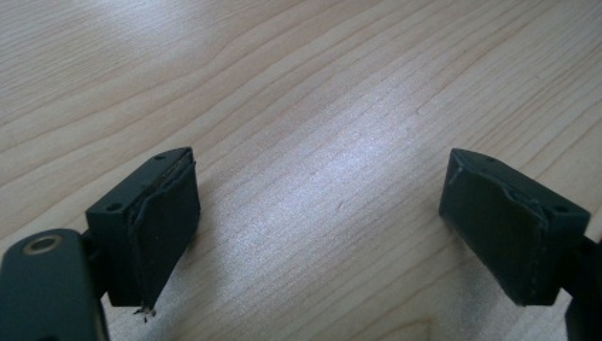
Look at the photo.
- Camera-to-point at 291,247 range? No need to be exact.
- 10 centimetres
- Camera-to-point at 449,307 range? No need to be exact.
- 9 centimetres
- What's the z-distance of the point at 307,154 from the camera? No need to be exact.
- 11 centimetres
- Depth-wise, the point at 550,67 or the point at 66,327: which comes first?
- The point at 66,327
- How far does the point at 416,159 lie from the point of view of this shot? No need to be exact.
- 11 centimetres
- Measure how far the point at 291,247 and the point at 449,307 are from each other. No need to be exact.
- 5 centimetres
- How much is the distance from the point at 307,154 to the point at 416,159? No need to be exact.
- 4 centimetres
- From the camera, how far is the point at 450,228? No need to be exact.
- 10 centimetres
